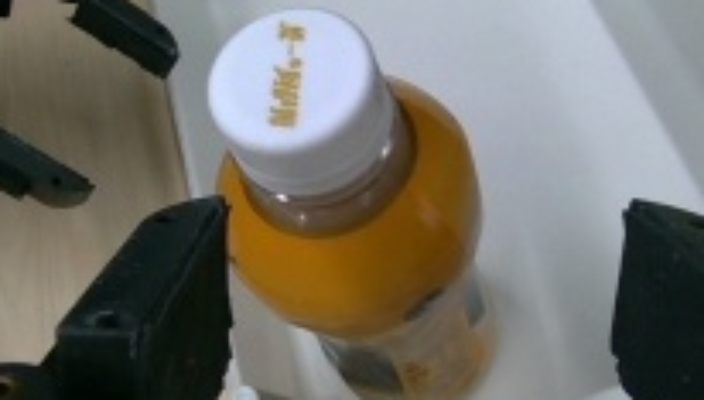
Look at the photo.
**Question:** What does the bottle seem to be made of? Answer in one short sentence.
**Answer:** It seems to be made of clear plastic.

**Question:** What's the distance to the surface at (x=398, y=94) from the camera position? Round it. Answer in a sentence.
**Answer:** That's 15 cm.

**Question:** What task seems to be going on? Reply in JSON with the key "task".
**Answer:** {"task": "using a gripper to pick up or place a bottle"}

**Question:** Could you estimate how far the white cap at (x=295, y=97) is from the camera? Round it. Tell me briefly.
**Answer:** About 12 cm.

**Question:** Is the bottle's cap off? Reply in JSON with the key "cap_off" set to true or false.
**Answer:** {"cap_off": false}

